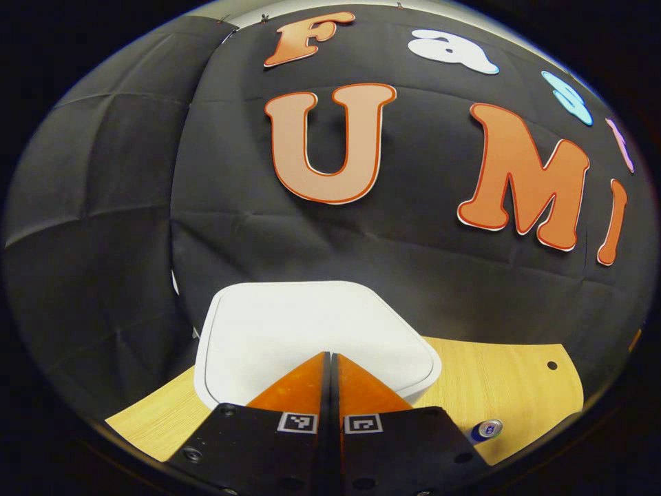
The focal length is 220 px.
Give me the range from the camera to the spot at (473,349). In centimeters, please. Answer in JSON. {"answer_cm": 51.6}
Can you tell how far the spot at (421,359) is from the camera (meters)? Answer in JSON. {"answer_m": 0.178}
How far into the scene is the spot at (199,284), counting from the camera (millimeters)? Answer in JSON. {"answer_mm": 739}
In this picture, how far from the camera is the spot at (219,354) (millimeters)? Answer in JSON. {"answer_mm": 156}
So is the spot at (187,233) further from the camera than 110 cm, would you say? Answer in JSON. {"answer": false}
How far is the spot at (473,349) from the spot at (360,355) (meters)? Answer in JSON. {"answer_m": 0.590}
